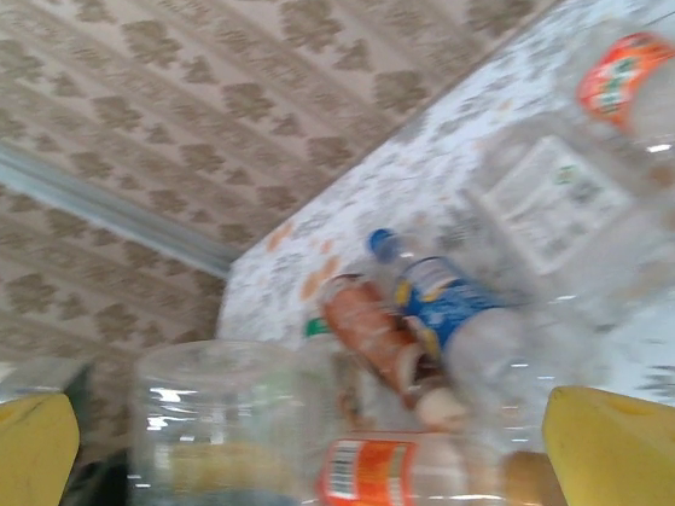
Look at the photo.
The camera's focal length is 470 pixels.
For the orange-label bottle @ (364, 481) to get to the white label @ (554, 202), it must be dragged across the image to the right.
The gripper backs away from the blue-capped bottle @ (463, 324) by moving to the left.
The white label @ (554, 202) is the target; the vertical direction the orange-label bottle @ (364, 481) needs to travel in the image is up.
